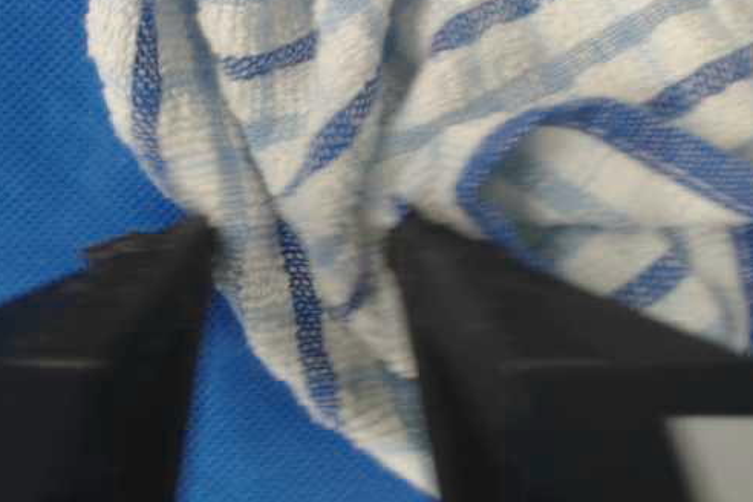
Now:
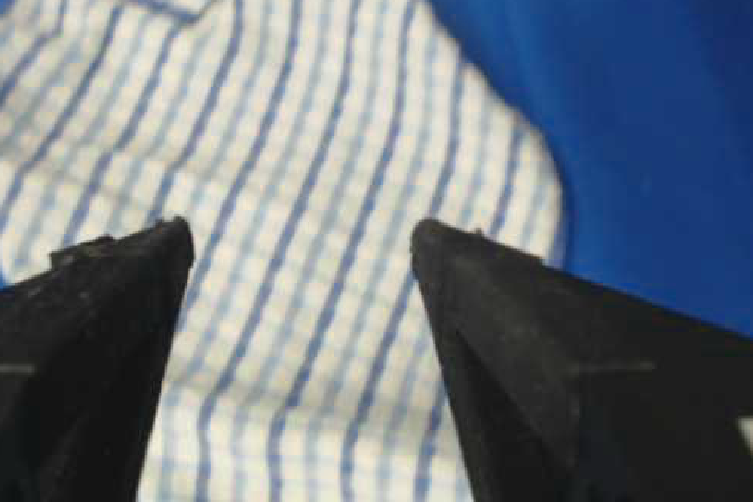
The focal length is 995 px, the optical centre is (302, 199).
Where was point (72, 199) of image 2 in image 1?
out of view
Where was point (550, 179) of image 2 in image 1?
out of view
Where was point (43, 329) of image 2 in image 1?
on the gripper
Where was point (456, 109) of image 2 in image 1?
out of view
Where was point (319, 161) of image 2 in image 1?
out of view
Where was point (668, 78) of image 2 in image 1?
out of view
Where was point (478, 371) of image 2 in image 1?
on the gripper
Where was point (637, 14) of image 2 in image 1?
out of view
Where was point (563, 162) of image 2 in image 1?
out of view
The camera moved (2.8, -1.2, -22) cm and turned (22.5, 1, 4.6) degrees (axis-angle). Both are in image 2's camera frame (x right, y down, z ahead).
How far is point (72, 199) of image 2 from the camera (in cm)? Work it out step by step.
Same point in image 1: out of view, so can't triangulate
Depth by eye ≈ 39.6 cm
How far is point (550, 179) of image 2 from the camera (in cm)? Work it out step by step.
Same point in image 1: out of view, so can't triangulate
Depth by eye ≈ 41.7 cm
